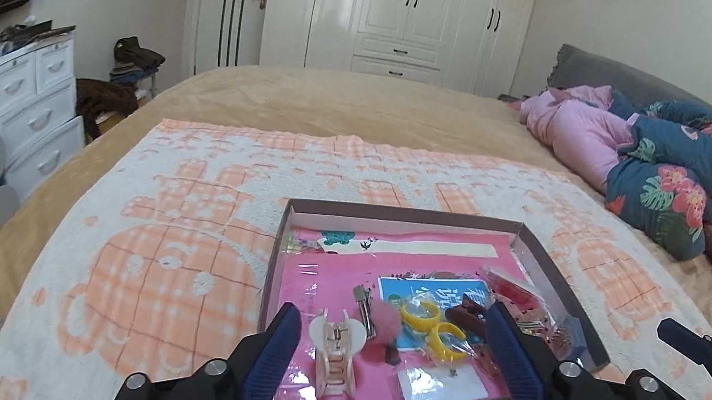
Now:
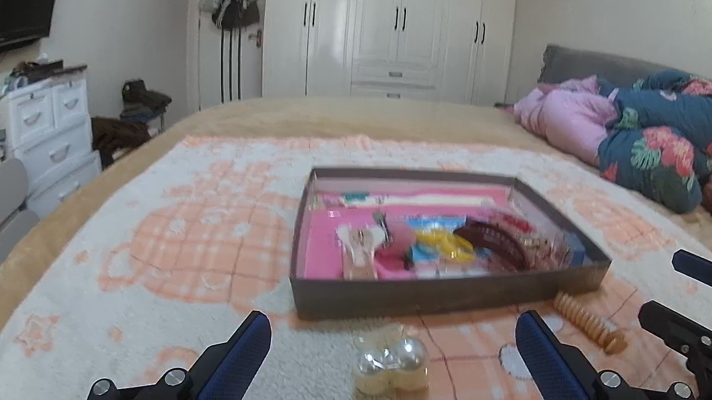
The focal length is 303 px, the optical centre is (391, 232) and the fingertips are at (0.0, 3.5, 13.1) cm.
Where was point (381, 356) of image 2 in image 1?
out of view
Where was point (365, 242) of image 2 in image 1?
[341, 344]
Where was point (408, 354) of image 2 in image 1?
out of view
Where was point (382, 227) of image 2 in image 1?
[364, 317]
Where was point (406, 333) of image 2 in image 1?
out of view
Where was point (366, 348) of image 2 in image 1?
out of view
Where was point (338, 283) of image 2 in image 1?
out of view
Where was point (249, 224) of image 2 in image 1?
[212, 276]
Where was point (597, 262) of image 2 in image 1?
[598, 364]
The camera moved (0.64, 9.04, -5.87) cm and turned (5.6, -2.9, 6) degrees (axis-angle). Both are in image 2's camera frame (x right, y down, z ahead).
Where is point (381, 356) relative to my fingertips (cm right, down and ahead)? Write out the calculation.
Match in image 1: out of view, so can't triangulate
Depth ≈ 15.5 cm
Right of the camera ≈ -0.5 cm
Down from the camera ≈ 6.8 cm
From the fingertips = (right, down, depth) − fingertips = (-0.5, 6.8, 15.5) − (0.0, 3.5, 13.1) = (-0.5, 3.3, 2.4) cm
Between the fingers? no
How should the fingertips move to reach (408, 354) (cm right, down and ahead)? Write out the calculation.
Match in image 1: out of view, so can't triangulate
Depth ≈ 15.6 cm
Right of the camera ≈ 0.9 cm
Down from the camera ≈ 6.6 cm
From the fingertips = (right, down, depth) − fingertips = (0.9, 6.6, 15.6) − (0.0, 3.5, 13.1) = (0.9, 3.1, 2.5) cm
Between the fingers? no
